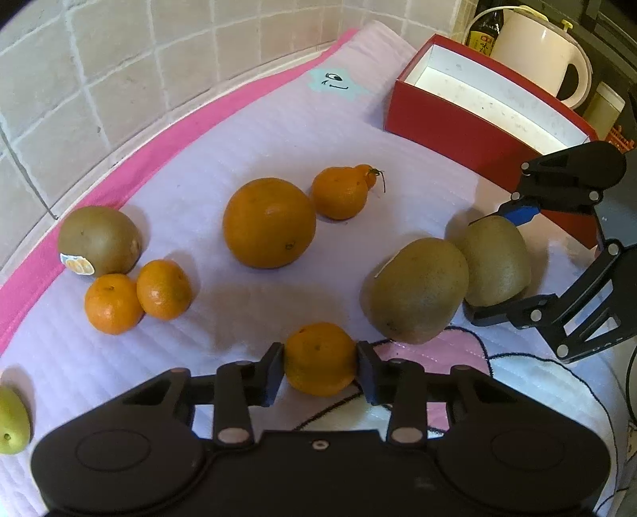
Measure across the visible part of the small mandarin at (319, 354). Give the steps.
Physical span ≈ 3.8 cm
Edge pixels: (319, 322), (320, 396)
Span in the image = √((320 - 319)² + (396 - 322)²) = 74 px
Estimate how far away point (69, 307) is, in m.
0.156
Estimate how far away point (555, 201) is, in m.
0.143
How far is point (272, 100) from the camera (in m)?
0.283
